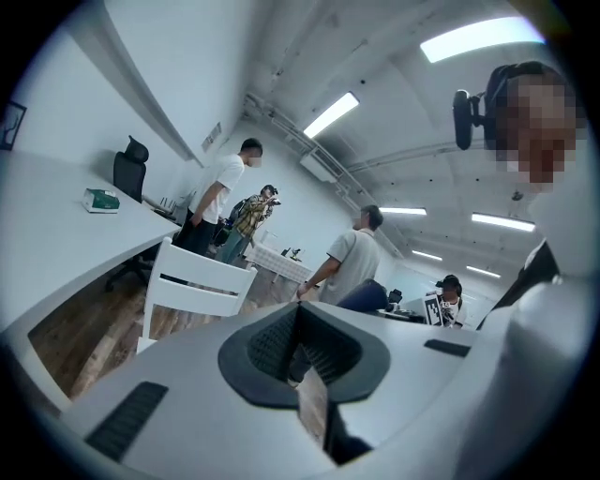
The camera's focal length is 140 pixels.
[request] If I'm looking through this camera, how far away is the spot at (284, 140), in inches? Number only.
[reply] 124.4
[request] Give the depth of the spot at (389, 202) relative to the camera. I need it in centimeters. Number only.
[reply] 417.2
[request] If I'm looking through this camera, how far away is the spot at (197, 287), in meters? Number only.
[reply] 1.363
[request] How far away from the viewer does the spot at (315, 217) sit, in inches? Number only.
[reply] 153.4
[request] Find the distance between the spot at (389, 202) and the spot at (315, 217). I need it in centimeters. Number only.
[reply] 264.0
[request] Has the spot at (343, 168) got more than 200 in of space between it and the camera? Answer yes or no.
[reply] no
